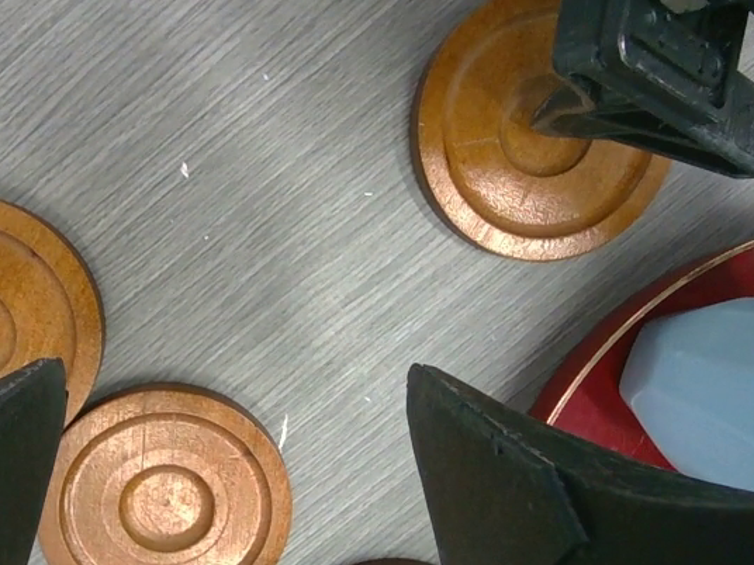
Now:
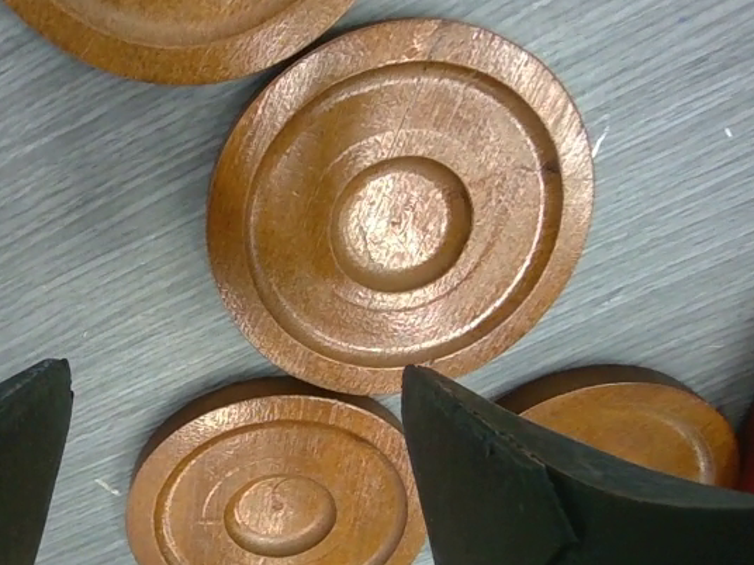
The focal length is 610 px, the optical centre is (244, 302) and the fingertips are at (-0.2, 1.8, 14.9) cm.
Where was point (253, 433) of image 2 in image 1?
out of view
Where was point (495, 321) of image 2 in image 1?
[254, 554]
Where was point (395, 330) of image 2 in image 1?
out of view
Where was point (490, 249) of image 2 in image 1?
[232, 509]
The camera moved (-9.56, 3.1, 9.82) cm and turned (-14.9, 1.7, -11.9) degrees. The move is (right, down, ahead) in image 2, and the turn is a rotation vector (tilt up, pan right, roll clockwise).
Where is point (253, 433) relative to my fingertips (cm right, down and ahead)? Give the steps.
Match in image 1: out of view, so can't triangulate
Depth ~ 20.2 cm
Right of the camera = (x - centre x) * depth / focal length = (253 - 244) * 20.2 / 610 = 0.3 cm
Down from the camera = (y - centre y) * depth / focal length = (433 - 302) * 20.2 / 610 = 4.3 cm
From the fingertips = (right, down, depth) - fingertips = (0.3, 4.3, 20.2) - (-0.2, 1.8, 14.9) = (0.5, 2.5, 5.3) cm
Between the fingers? no
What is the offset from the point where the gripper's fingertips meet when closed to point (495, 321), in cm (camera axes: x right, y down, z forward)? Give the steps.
Match in image 1: (254, 554)
Lens distortion: small
Without the rotation = (254, 554) rotated by (14.9, -1.7, 11.9) degrees = (203, 379)
Disparity in x = 203 - 495 = -292 px
Pixels from centre = 203 - 244 = -41 px
Depth = (focal length * move right - pixels from centre * move ahead) / disparity = (610 * (-9.56) - (-41) * 9.82) / (-292) = (-5831.6 - (-402.62)) / (-292) = -5428.98 / (-292) = 18.6 cm
Right of the camera = (x - centre x) * depth / focal length = (495 - 244) * 18.6 / 610 = 7.7 cm
Down from the camera = (y - centre y) * depth / focal length = (321 - 302) * 18.6 / 610 = 0.6 cm
From the fingertips = (right, down, depth) - fingertips = (7.7, 0.6, 18.6) - (-0.2, 1.8, 14.9) = (7.9, -1.2, 3.7) cm
Between the fingers? no
